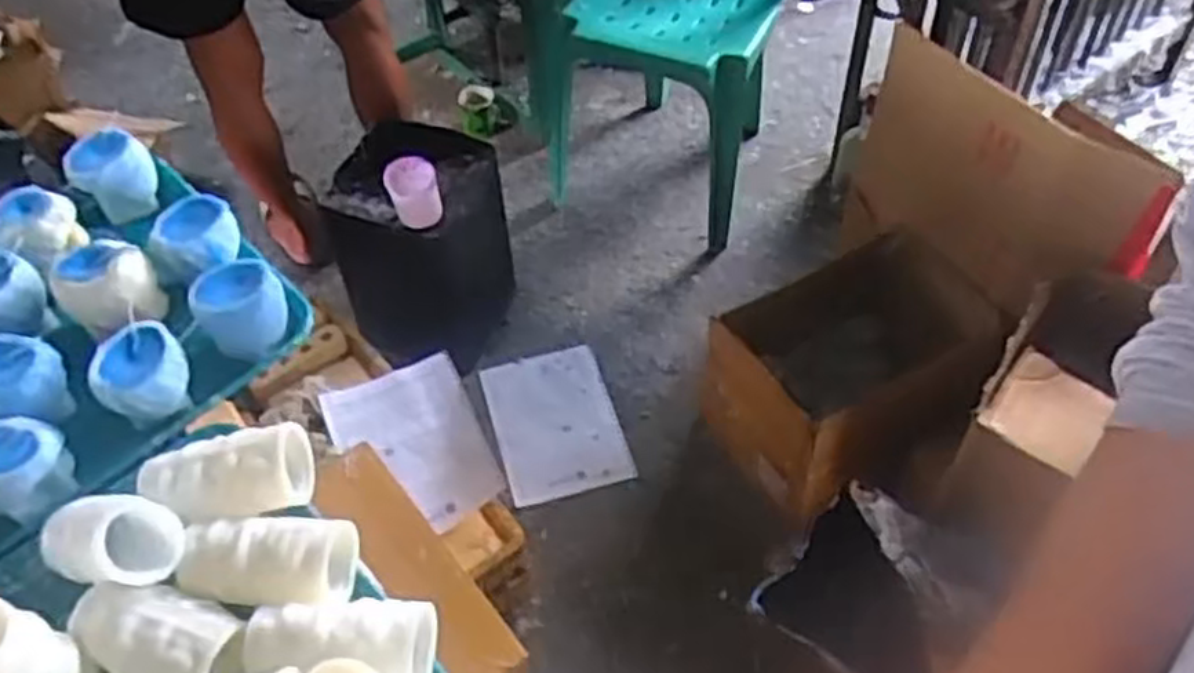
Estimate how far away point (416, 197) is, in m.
1.45
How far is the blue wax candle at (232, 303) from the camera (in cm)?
85.7
